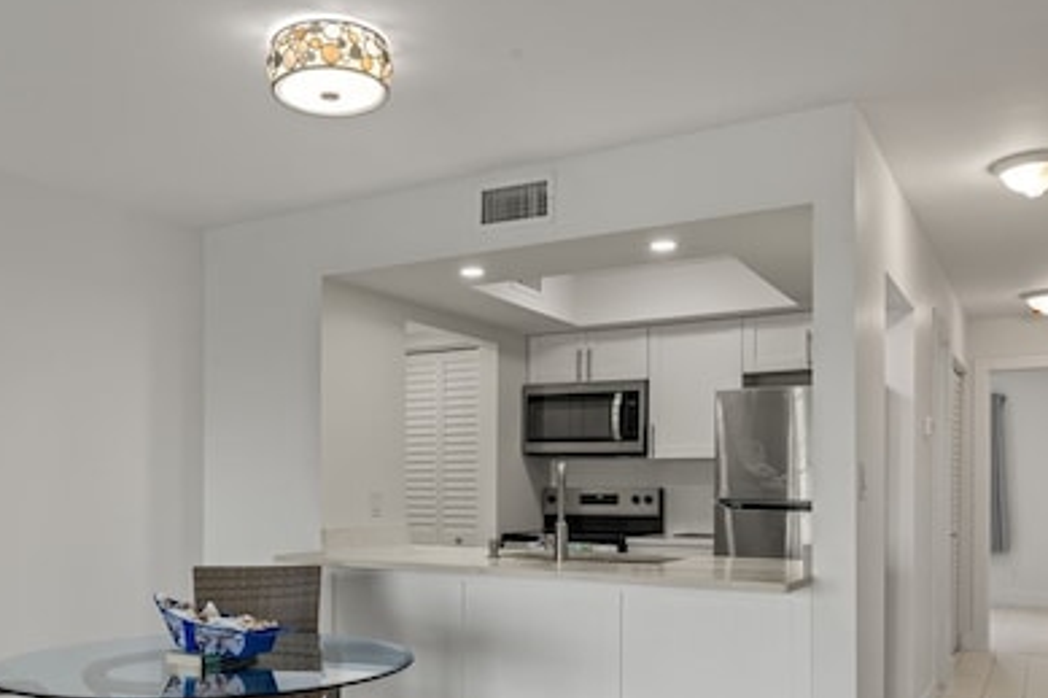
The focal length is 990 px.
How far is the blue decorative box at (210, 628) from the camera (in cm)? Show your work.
Opposite edges: (155, 605), (280, 631)
Actual size ~ 33.1 cm
Size in the image = sqrt((280 - 155)**2 + (631 - 605)**2) = 128 px
Distance from the camera = focal length * actual size / size in the image = 990 * 33.1 / 128 = 256.0 cm
